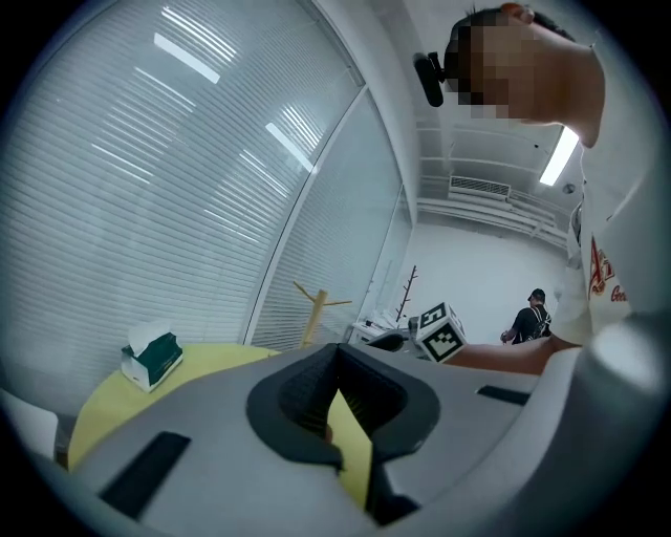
Query: How far into the scene is the surface at [243, 237], counting from the camera? (Unit: meters) Roughly is fine. Leave out the unit.
Result: 0.5
Query: How far into the scene is the surface at [232, 222], counting from the camera? (Unit: meters) Roughly is fine. Leave out the unit.
Result: 0.5
Query: How far into the scene is the surface at [258, 298], counting from the camera? (Unit: meters) Roughly is fine. Leave out the unit.
Result: 0.6
Query: How far into the scene is the surface at [385, 298], counting from the camera? (Unit: meters) Roughly is fine. Leave out the unit.
Result: 2.1
Query: How far into the scene is the surface at [376, 288], counting from the camera? (Unit: meters) Roughly is fine. Leave out the unit.
Result: 1.7
